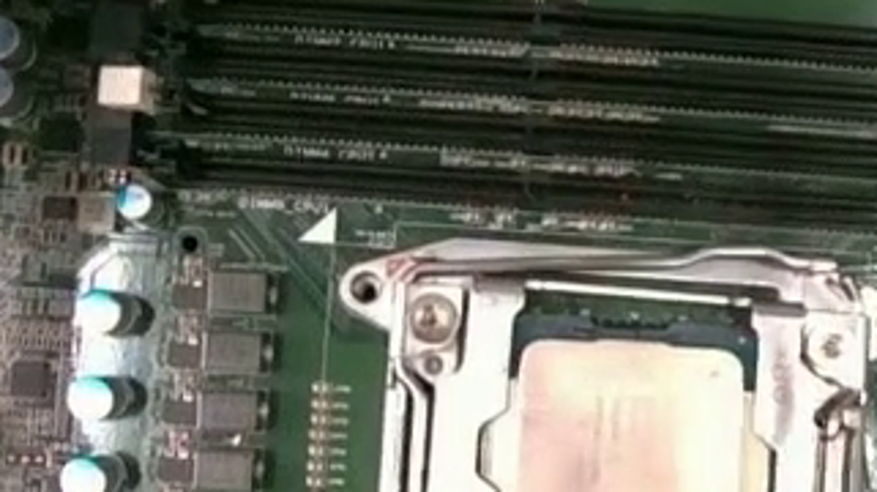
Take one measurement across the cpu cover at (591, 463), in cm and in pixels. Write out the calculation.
Actual size ≈ 8.4 cm
Opposite edges: (382, 454), (867, 477)
Size in the image = √((867 - 382)² + (477 - 454)²) = 486 px
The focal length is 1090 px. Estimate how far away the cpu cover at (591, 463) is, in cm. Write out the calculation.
Distance from the camera = focal length × actual size / size in the image = 1090 × 8.4 / 486 = 18.8 cm
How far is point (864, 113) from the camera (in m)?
0.19
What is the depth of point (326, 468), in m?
0.19
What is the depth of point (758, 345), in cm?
18.8
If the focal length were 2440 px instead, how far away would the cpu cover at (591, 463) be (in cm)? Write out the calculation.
Distance from the camera = focal length × actual size / size in the image = 2440 × 8.4 / 486 = 42.2 cm
